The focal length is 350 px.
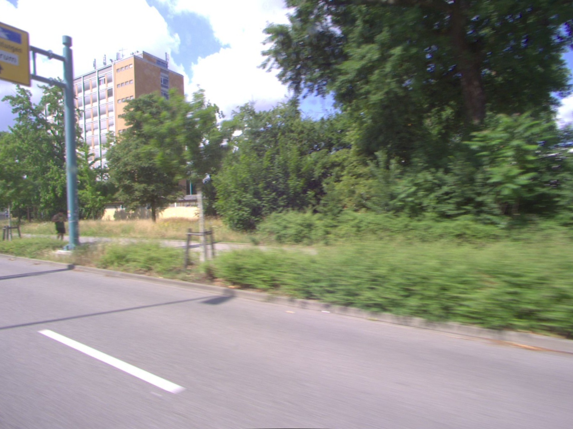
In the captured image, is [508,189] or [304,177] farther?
[304,177]

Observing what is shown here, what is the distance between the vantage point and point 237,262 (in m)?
7.19

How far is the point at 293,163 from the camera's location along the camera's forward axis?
71.8ft

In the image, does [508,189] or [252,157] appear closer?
[508,189]

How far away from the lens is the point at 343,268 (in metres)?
5.90

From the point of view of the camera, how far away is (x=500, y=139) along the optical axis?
1077 cm

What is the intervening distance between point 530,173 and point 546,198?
3.98 ft

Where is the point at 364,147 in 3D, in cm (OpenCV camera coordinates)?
(489, -404, 2218)

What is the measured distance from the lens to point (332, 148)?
2793 centimetres

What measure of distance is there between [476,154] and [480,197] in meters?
2.58

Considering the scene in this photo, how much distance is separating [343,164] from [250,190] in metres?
7.51

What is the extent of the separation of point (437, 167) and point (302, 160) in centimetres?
1453

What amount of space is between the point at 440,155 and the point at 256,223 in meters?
9.71

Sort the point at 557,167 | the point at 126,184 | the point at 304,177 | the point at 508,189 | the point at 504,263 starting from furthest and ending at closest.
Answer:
the point at 126,184 > the point at 304,177 > the point at 557,167 > the point at 508,189 > the point at 504,263

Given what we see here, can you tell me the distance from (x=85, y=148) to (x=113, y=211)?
16.9 m

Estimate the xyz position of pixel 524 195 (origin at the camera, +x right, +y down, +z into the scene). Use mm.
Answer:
(6626, -517, 9773)

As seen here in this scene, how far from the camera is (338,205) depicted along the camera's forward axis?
1390 cm

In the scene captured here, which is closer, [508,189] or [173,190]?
[508,189]

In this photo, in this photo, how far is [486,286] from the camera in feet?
14.9

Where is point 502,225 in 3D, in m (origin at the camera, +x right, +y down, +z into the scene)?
(6.20, 0.29, 10.03)

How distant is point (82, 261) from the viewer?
1094 cm

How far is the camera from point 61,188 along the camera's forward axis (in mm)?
35935

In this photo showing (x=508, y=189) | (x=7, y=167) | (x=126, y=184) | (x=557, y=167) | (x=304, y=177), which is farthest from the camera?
(x=126, y=184)
